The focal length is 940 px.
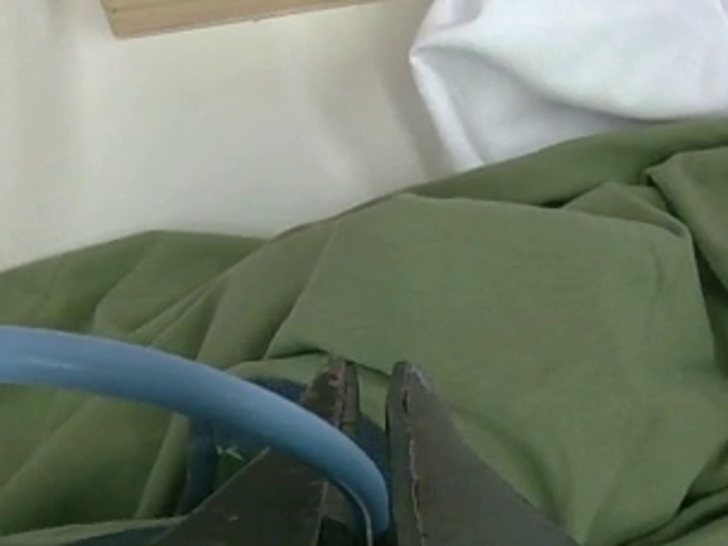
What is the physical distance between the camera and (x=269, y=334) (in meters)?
0.251

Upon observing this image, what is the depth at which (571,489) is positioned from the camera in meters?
0.235

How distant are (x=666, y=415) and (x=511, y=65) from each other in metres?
0.108

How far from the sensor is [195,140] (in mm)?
327

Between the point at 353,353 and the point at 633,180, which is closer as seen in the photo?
the point at 353,353

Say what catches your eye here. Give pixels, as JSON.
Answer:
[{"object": "hanger", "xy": [25, 348]}]

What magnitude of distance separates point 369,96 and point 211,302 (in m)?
0.107

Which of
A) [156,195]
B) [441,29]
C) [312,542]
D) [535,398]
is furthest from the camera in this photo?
[156,195]

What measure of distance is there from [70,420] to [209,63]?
13.6 centimetres

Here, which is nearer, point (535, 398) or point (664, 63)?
point (535, 398)

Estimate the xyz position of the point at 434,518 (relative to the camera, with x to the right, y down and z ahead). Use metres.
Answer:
(0.006, 0.022, 0.085)

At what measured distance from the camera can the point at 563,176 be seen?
28.2 cm

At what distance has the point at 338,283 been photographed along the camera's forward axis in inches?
9.27

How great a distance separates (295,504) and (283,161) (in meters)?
0.247

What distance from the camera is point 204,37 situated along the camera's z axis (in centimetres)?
33.5

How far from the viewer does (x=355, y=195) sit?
32.9 cm

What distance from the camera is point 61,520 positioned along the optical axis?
269 millimetres

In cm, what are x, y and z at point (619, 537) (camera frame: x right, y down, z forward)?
(7.0, 7.3, 25.6)
